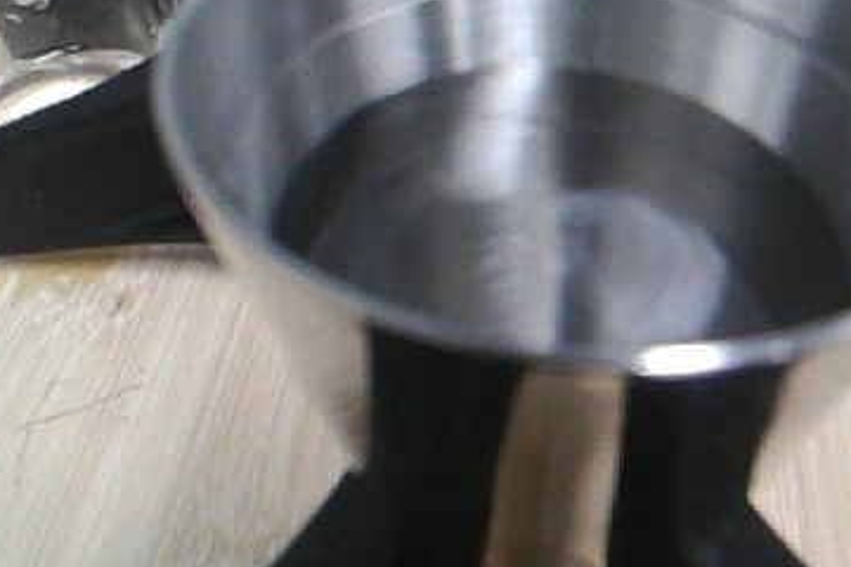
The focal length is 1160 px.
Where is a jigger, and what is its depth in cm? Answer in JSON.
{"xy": [580, 161], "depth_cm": 9.2}
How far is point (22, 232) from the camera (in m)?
0.215
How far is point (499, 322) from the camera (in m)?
0.091
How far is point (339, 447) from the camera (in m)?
0.197
